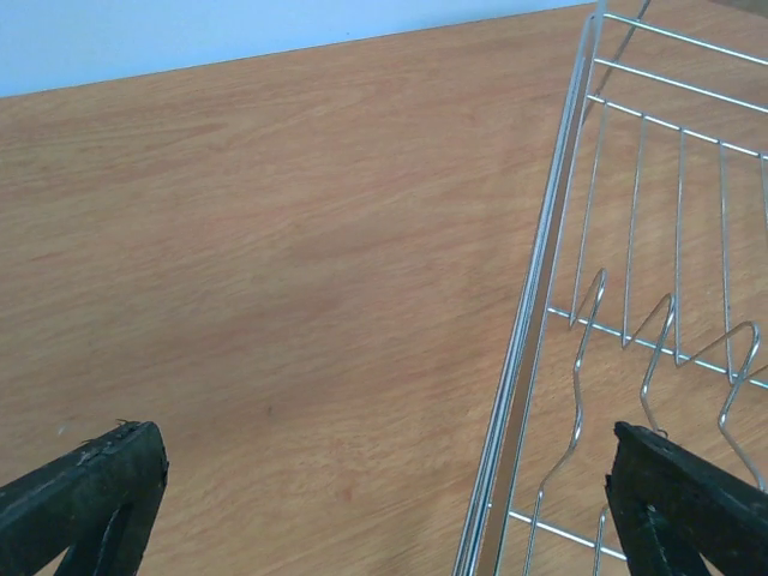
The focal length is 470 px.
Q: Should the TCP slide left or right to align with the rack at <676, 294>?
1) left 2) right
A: 2) right
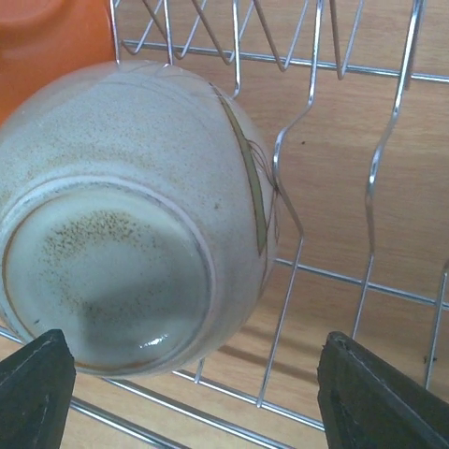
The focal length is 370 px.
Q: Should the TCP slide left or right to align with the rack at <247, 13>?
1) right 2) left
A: 1) right
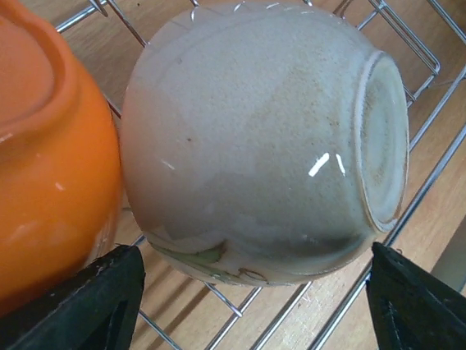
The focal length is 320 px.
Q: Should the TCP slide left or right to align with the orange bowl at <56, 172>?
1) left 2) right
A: 1) left
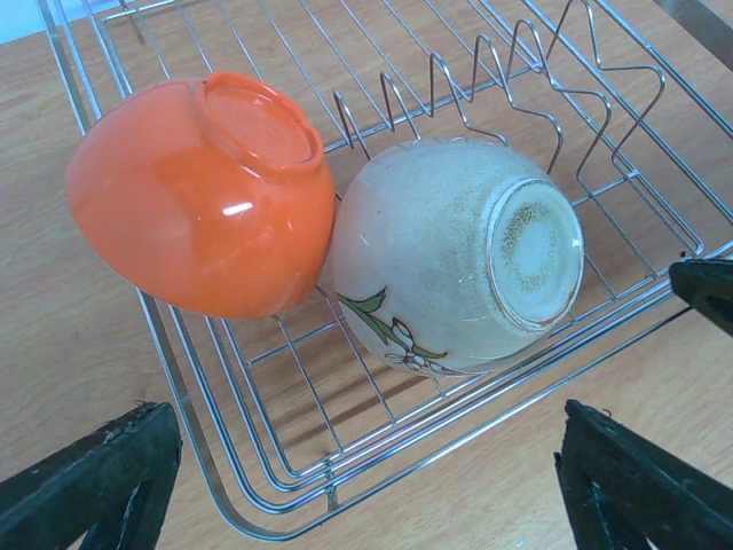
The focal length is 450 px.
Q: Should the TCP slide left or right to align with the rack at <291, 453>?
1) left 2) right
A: 1) left
